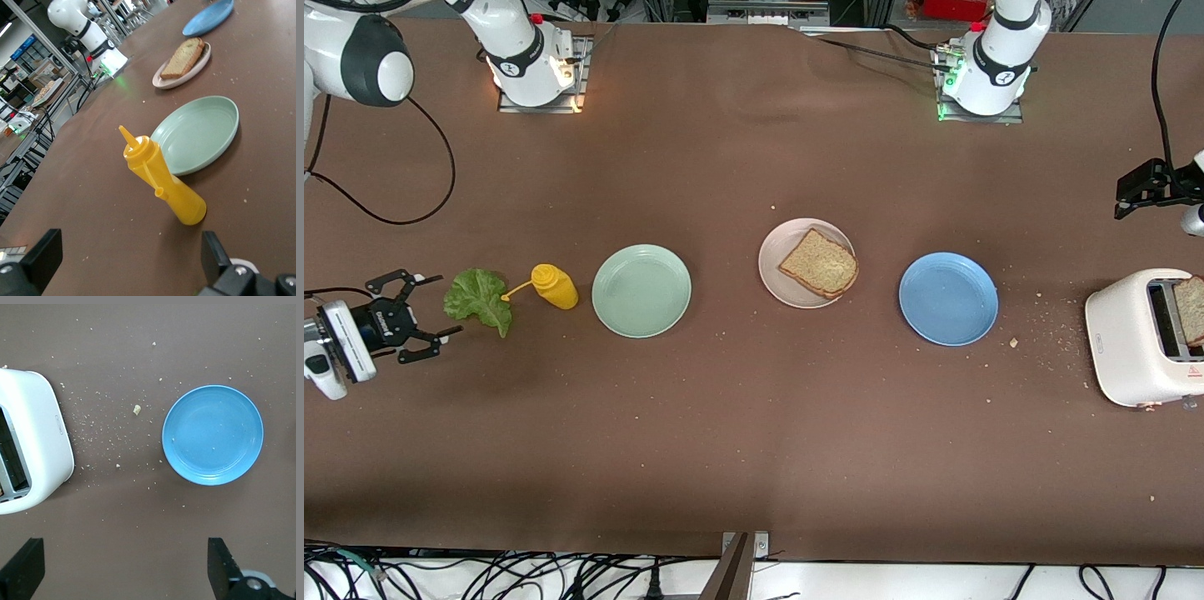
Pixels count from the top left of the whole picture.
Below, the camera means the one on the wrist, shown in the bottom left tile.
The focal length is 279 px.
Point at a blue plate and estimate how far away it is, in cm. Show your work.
Location: (213, 434)
Edges: (176, 472), (249, 399)
Span in the image = sqrt((249 - 176)^2 + (472 - 399)^2) = 103 px
Actual span: about 19.8 cm
Depth = focal length * actual span / span in the image = 279 * 19.8 / 103 = 53.6 cm
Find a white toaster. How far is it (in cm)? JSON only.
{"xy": [39, 428], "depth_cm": 43.3}
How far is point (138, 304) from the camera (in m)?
0.527
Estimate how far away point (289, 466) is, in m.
0.574
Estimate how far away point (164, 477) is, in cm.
58.0
